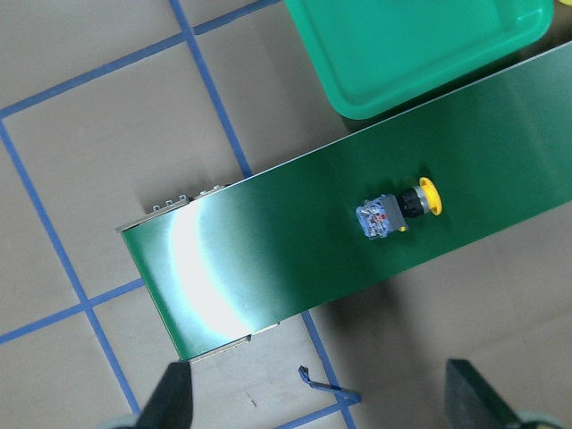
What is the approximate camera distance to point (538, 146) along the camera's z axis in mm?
423

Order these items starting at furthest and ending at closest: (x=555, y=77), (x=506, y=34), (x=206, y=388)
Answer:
(x=206, y=388) > (x=506, y=34) > (x=555, y=77)

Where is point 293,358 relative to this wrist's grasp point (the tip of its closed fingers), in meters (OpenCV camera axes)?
(-0.007, 0.124, 0.360)

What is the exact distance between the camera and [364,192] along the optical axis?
42.5 centimetres

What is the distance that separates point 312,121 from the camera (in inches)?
19.31

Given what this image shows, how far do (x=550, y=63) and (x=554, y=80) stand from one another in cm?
1.8

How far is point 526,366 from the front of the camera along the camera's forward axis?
1.710ft

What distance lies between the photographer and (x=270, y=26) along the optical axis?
480mm

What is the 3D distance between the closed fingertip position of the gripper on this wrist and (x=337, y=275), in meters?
0.277

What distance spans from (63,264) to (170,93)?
0.810 ft

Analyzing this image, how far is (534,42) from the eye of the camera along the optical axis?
1.570ft

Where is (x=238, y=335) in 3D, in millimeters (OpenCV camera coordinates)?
(-55, 130, 441)

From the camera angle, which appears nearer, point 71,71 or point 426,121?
point 426,121

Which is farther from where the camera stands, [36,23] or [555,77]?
[36,23]

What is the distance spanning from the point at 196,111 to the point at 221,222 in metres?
0.150

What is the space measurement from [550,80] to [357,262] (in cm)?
26.7

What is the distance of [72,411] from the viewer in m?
0.528

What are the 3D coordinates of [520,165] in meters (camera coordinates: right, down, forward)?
(0.237, -0.050, 0.424)

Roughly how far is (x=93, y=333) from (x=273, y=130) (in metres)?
0.339

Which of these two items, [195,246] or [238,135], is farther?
[238,135]

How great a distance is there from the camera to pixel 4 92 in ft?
1.599

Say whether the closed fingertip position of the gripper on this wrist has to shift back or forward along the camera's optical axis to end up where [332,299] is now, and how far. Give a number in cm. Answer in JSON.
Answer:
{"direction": "forward", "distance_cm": 27.7}

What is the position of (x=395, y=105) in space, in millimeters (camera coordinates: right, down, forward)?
(119, -122, 465)

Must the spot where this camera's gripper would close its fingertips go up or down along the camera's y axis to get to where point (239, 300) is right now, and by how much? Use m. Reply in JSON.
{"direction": "down", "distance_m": 0.033}

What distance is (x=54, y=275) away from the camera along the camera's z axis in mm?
510

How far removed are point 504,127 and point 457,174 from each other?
0.067m

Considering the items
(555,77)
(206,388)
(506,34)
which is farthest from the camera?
(206,388)
